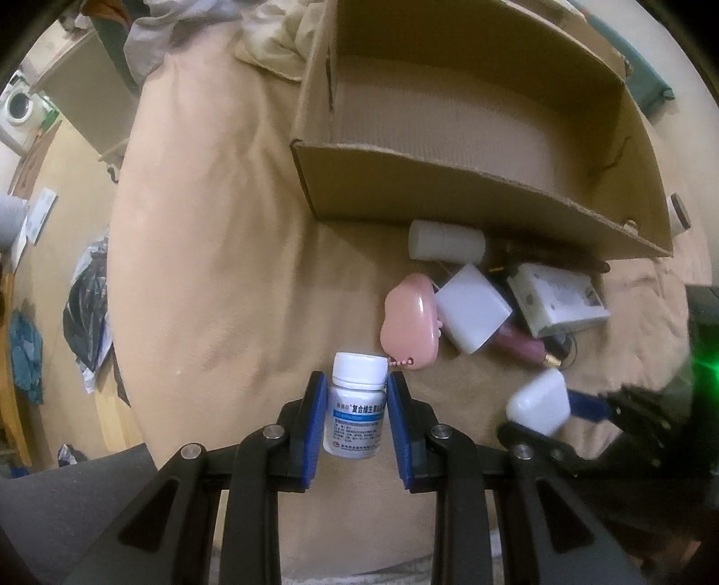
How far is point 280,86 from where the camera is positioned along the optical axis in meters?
0.19

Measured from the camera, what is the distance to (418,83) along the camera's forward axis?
0.19 m

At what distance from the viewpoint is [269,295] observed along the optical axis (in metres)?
0.16

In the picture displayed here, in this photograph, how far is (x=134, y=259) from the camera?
6.17 inches

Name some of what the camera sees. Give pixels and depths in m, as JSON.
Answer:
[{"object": "pink case", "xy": [409, 326], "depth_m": 0.148}, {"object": "white pill bottle", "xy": [357, 405], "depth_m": 0.107}, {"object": "cardboard box", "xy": [450, 189], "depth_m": 0.108}]

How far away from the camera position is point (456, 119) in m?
0.19

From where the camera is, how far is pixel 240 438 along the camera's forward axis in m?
0.14

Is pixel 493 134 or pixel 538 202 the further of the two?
pixel 493 134

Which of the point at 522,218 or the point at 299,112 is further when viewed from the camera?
the point at 522,218

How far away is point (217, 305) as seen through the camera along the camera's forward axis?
6.19 inches

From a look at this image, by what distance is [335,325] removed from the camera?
0.533ft

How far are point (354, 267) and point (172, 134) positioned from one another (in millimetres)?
216

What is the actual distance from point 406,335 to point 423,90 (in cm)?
21.4

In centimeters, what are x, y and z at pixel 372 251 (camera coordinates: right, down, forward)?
(1.0, -3.4, 17.2)

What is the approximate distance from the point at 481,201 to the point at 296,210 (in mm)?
115

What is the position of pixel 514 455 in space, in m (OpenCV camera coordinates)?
(0.045, 0.043, 0.062)

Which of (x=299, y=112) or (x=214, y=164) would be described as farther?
(x=214, y=164)

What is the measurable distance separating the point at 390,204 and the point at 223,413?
0.509 ft
